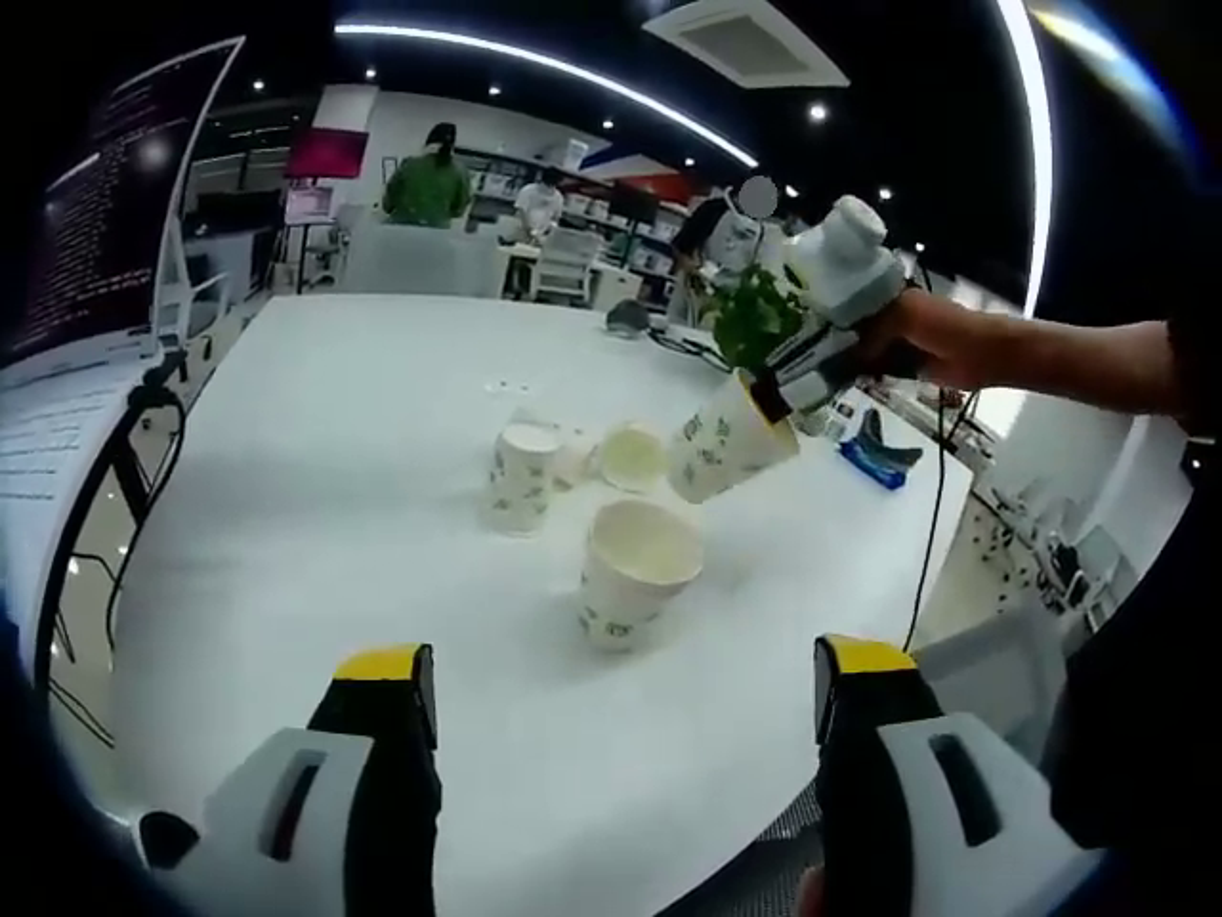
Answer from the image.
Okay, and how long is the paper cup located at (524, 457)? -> Probably 3.9 inches.
